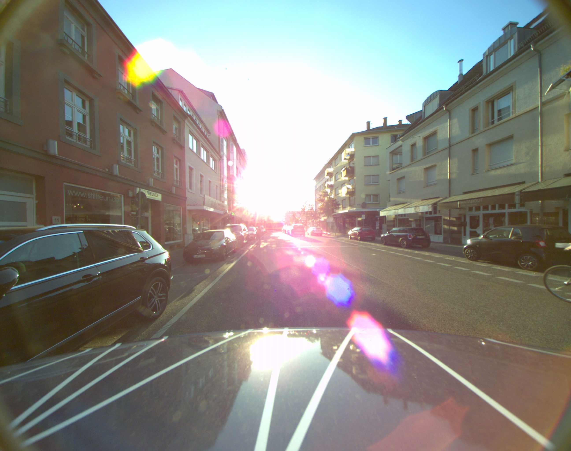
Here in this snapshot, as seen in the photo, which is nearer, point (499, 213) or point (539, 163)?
point (539, 163)

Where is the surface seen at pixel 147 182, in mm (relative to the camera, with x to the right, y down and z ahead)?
(-7148, -2317, 10317)

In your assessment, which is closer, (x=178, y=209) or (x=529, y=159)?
(x=529, y=159)

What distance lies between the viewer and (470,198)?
13.8 m

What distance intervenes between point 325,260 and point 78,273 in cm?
792

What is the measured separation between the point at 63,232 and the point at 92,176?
2.22 m

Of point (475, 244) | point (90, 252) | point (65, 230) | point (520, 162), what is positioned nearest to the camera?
point (90, 252)

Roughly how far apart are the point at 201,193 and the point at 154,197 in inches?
330

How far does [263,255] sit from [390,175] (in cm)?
1923

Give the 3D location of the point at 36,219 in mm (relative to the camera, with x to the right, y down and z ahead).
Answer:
(-7229, -233, 5801)

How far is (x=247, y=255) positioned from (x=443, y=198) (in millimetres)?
15704

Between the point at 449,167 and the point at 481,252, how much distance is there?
996 centimetres

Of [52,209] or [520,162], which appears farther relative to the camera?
[520,162]

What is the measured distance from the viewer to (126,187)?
9.08 metres

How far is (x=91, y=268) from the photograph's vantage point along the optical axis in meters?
2.50

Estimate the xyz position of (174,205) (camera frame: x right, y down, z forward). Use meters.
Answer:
(-7.49, -1.51, 13.42)

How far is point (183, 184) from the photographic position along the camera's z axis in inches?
580

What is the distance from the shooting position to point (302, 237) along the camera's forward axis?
84.3 ft

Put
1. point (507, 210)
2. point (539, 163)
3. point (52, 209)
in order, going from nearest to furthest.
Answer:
point (52, 209), point (539, 163), point (507, 210)

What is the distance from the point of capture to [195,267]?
8850 mm

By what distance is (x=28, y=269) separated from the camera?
2.92 metres

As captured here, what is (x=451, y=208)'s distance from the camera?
13568 mm

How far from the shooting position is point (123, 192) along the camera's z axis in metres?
8.92
